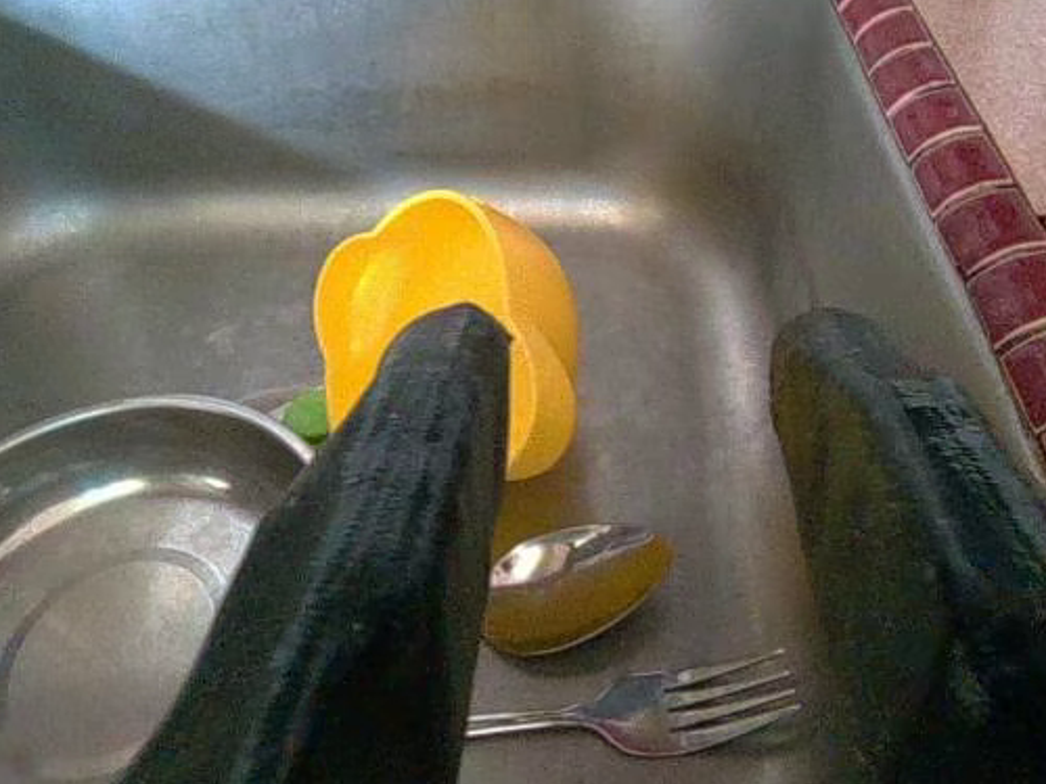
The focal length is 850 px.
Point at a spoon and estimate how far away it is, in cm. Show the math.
Position in the image: (574, 569)
Endpoints: (558, 532), (591, 638)
Size in pixels = √((591 - 558)² + (638 - 532)²) = 111 px
Physical size ≈ 3.3 cm
Depth = focal length × physical size / size in pixels = 850 × 3.3 / 111 = 25.3 cm
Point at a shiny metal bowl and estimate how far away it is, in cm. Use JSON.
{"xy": [72, 582], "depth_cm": 28.6}
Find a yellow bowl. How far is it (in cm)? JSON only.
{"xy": [423, 256], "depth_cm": 32.2}
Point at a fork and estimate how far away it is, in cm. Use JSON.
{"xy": [653, 709], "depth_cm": 25.5}
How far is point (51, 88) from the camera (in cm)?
36.2
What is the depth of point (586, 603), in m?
0.259
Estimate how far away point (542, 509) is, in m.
0.298
